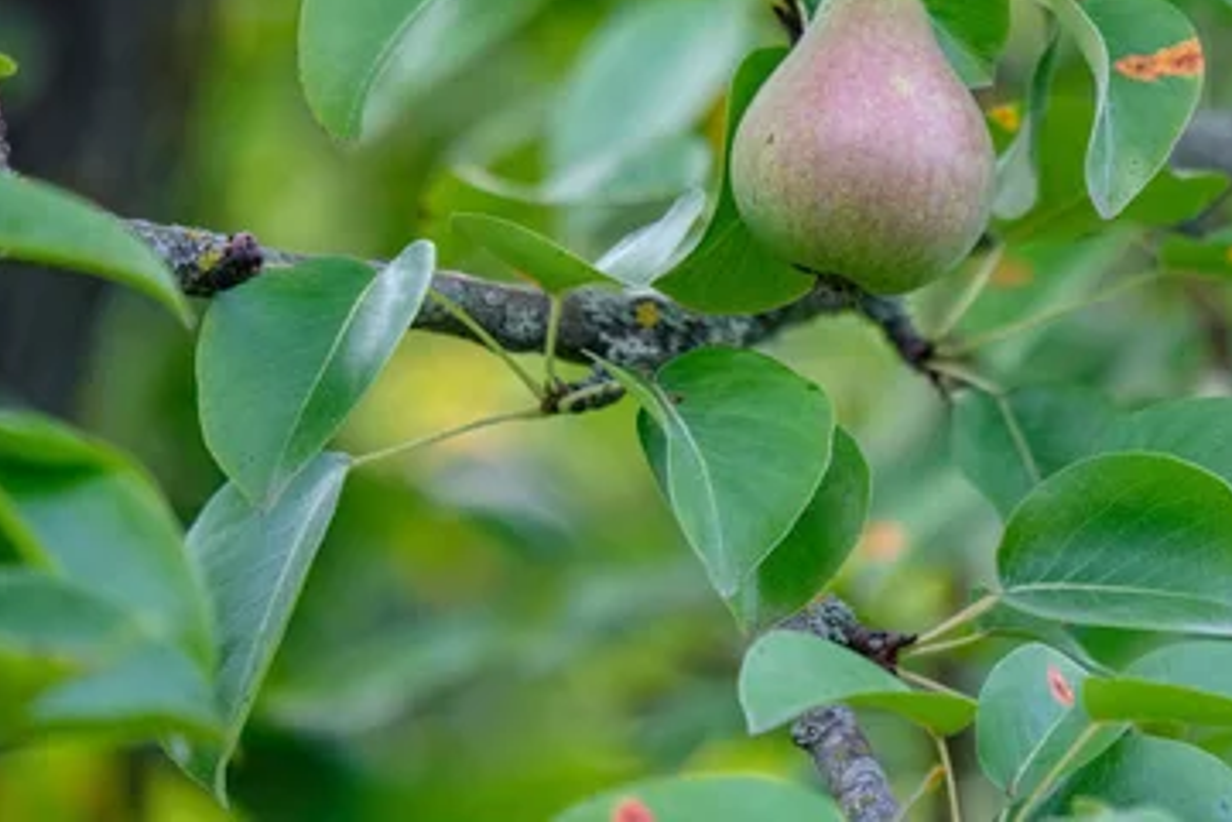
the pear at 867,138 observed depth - 71.1 centimetres
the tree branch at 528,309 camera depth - 78.9 centimetres
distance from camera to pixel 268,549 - 74.1 centimetres
